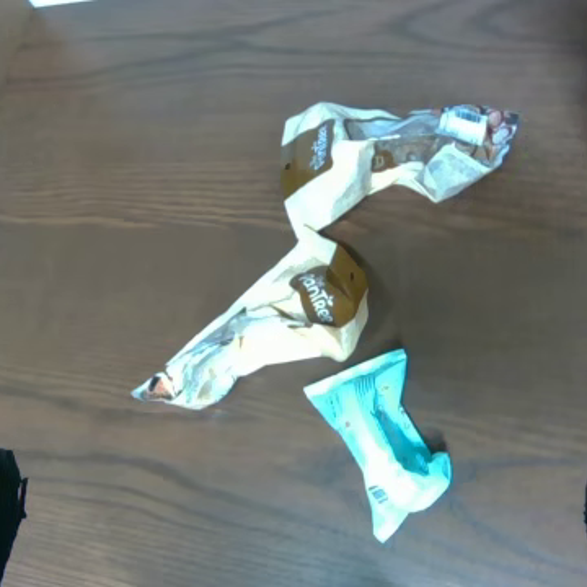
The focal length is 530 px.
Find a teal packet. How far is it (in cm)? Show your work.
Location: (356, 398)
Edge pixels: (352, 367), (422, 509)
Apparent size = √((422 - 352)² + (509 - 367)²) = 158 px
Actual size ≈ 11.4 cm
Distance = focal length · actual size / apparent size = 530 · 11.4 / 158 = 38.2 cm
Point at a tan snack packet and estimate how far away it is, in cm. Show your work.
Location: (356, 152)
Edge pixels: (282, 165), (493, 168)
Apparent size = √((493 - 282)² + (168 - 165)²) = 211 px
Actual size ≈ 19.1 cm
Distance = focal length · actual size / apparent size = 530 · 19.1 / 211 = 48.0 cm
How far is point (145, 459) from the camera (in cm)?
47.1
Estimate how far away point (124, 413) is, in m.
0.49
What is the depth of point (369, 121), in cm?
52.2
